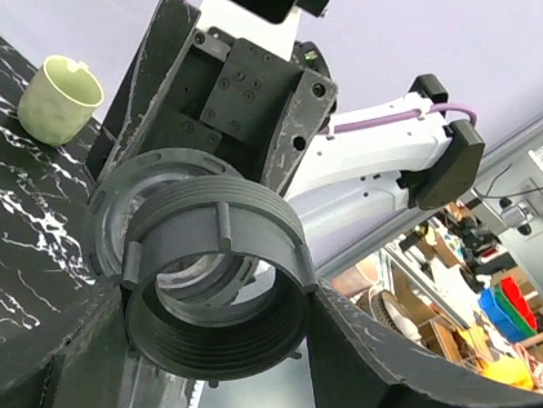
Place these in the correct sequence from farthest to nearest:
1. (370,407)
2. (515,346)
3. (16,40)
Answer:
(515,346), (16,40), (370,407)

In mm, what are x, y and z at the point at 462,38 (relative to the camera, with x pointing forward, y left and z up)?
(741, -266, 233)

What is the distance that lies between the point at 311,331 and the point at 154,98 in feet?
0.47

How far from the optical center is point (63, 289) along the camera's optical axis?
1.764ft

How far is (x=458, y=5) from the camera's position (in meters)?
0.72

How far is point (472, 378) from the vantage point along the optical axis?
78 millimetres

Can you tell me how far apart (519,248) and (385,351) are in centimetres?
111.0

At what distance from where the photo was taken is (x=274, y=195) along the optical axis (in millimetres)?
147

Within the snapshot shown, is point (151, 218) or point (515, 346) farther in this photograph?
point (515, 346)

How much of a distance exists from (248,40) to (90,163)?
0.11 meters

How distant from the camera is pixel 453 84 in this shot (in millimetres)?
775

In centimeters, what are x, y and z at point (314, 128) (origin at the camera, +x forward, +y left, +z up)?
(26.4, -2.1, 3.9)

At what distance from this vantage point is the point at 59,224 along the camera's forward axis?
59.1cm

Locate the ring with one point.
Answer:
(195,231)

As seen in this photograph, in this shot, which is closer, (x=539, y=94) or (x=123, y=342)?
(x=123, y=342)

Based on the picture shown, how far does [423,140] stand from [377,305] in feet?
1.71

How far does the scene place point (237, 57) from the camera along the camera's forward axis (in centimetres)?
27.1

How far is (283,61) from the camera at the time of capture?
27.5 cm
